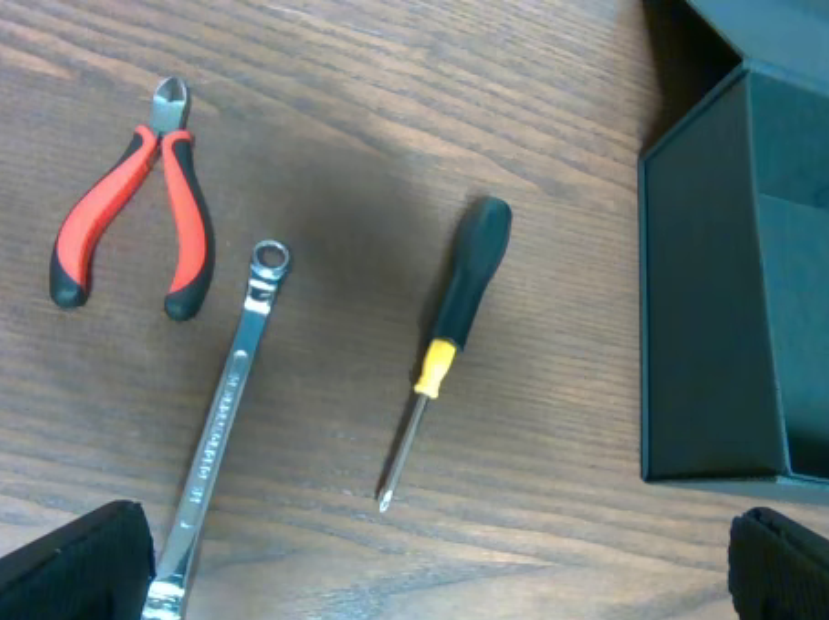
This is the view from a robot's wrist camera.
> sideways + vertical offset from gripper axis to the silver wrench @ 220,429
Shift 8.4 cm to the left and 6.1 cm down.
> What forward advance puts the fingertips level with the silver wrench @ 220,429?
11.5 cm forward.
